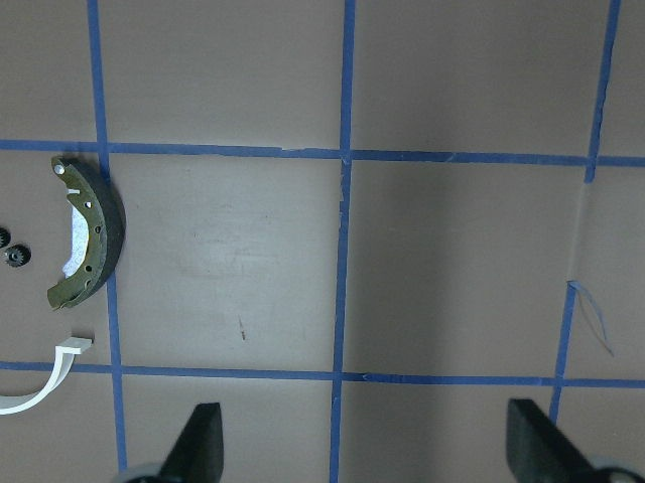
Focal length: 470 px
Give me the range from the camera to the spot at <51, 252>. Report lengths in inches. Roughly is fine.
19 inches.
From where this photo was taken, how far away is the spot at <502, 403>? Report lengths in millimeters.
515 millimeters.
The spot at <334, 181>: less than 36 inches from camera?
Yes.
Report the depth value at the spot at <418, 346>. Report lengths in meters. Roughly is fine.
0.50 meters.
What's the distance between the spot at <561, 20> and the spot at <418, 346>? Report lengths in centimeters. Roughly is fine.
35 centimeters.
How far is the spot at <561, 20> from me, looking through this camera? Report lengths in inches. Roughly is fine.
17 inches.
